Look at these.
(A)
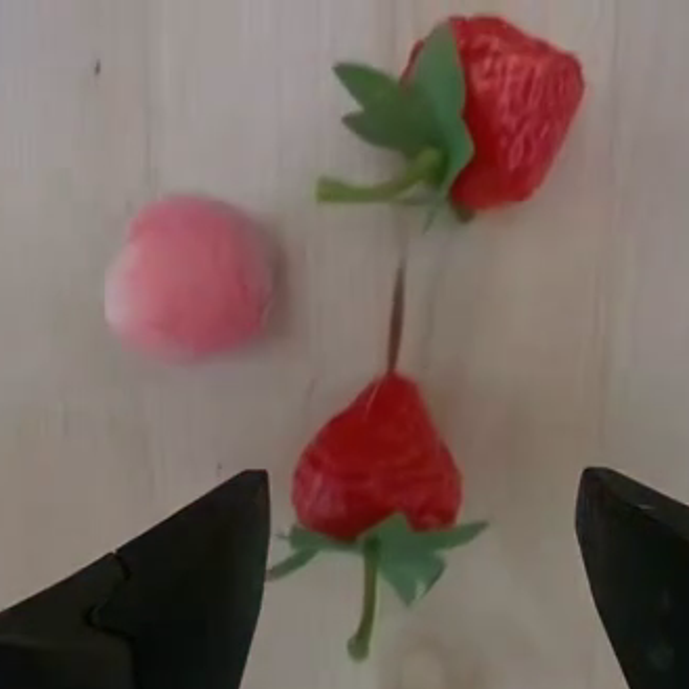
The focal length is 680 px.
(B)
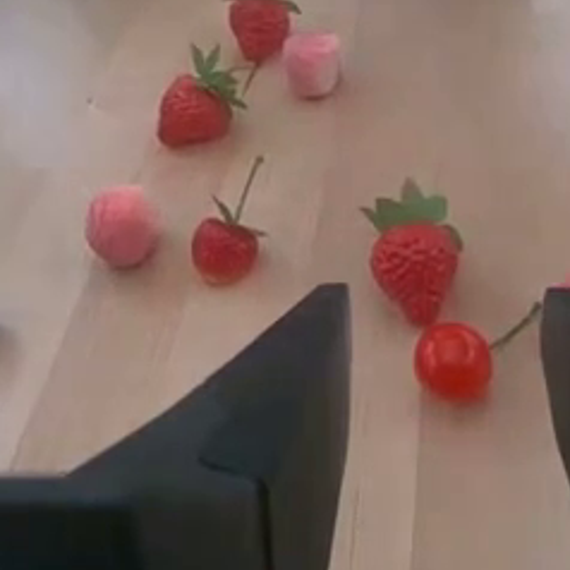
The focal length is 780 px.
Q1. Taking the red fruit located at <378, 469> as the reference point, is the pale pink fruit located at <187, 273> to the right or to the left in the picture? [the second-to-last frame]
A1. left

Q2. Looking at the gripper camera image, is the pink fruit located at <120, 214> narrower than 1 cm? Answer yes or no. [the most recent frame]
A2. No

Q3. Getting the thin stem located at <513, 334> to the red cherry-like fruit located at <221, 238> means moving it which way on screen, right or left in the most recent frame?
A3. left

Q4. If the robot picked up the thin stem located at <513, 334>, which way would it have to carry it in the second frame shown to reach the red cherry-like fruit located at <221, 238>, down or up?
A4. up

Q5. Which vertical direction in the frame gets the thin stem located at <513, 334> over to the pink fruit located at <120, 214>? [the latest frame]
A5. up

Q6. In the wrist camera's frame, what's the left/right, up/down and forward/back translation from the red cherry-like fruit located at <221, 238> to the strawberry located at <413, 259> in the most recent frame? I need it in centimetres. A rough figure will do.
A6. 7 to the right, 1 down, 3 back

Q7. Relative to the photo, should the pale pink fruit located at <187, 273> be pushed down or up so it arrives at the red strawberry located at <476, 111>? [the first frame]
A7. up

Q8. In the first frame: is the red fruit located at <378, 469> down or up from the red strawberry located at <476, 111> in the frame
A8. down

